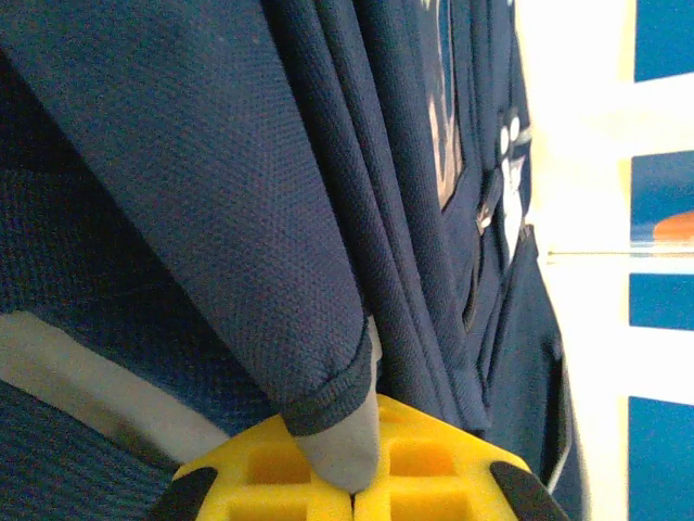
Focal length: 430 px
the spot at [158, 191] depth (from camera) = 5.6 cm
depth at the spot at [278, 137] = 6.6 cm
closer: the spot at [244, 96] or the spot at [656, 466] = The spot at [244, 96]
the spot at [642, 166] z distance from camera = 54.1 cm
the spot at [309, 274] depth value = 6.6 cm
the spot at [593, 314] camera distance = 73.6 cm
